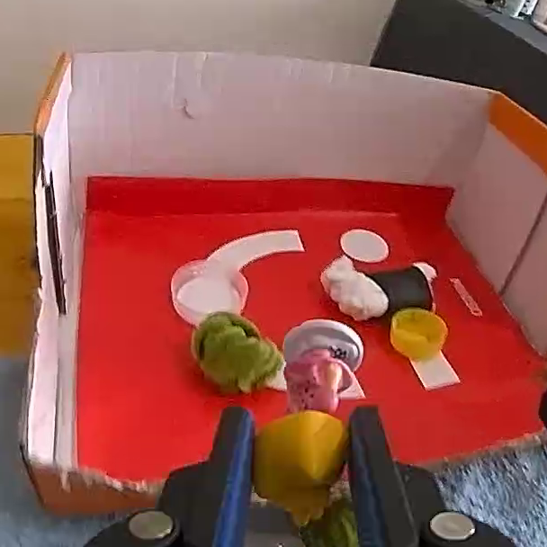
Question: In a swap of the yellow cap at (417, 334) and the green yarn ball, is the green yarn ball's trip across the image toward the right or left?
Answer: right

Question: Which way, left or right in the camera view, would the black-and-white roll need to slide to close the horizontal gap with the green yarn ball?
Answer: left

